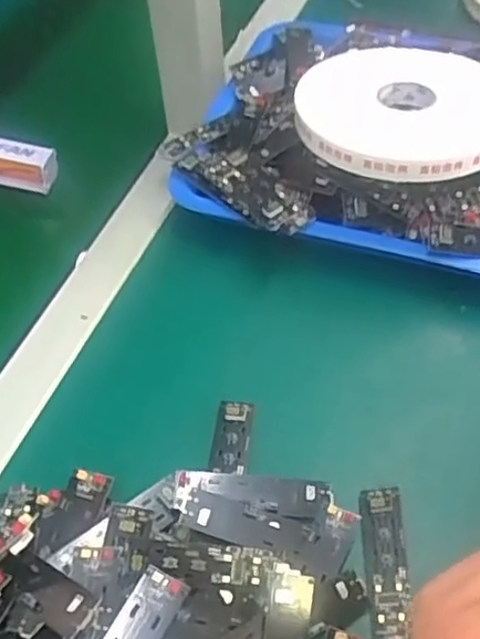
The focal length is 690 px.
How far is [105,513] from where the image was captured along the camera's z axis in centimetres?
37.8

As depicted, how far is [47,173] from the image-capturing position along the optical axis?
59.3 cm

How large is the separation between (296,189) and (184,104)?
156 millimetres

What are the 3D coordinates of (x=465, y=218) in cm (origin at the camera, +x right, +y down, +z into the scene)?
(15.5, -6.6, 48.1)

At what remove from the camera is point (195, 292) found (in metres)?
0.524

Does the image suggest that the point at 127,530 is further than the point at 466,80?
No

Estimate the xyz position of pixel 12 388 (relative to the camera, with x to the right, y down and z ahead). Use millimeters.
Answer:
(-153, 50, 476)

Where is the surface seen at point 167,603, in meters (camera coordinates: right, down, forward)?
(-0.035, 0.139, 0.322)

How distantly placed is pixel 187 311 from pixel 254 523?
0.643ft

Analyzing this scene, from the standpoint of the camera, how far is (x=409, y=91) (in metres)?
0.520

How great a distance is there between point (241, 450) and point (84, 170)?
0.530 m

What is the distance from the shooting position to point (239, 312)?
521mm

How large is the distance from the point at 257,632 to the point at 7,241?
73.1 centimetres

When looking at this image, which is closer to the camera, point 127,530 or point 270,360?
point 127,530

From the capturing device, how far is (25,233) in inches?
36.80

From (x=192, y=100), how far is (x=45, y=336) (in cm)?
24.4

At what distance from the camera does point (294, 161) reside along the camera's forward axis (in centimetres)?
53.3

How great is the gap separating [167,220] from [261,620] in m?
0.307

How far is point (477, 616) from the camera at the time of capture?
0.254 m

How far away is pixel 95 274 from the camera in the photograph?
1.764ft
